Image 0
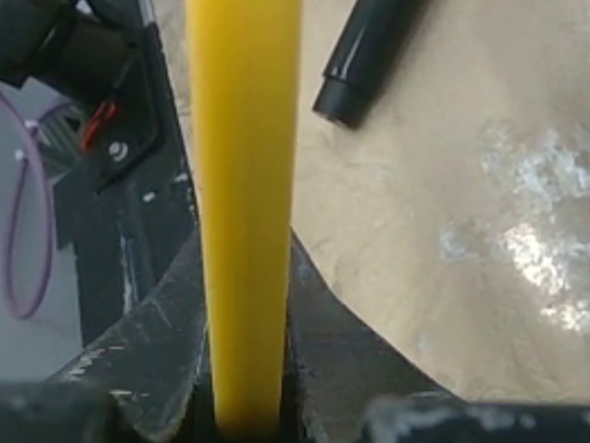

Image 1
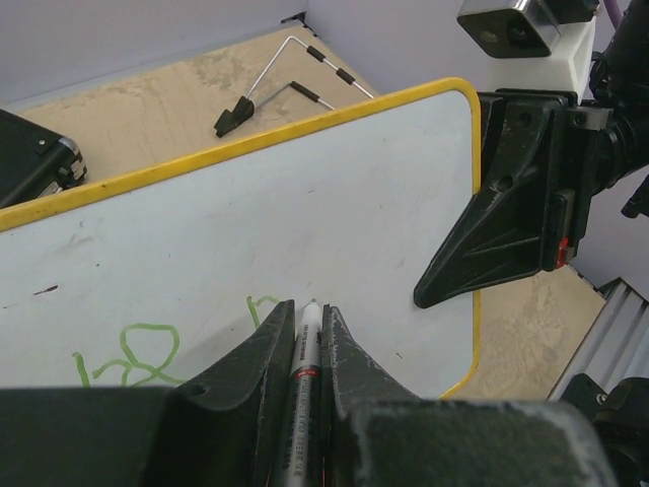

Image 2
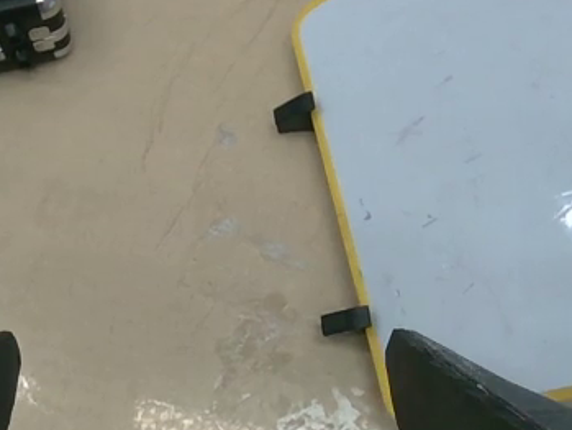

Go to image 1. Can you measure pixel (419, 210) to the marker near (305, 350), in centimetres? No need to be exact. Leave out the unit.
11
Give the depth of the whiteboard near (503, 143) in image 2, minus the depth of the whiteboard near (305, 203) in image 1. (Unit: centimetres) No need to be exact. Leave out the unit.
20
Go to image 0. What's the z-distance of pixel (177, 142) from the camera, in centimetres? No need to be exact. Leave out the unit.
59
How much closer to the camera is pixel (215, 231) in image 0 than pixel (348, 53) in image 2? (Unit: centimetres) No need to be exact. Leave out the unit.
38
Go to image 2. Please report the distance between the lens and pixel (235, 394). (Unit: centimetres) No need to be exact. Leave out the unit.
39
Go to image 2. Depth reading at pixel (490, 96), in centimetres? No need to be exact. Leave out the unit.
39
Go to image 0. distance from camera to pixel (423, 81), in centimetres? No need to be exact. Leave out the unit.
47
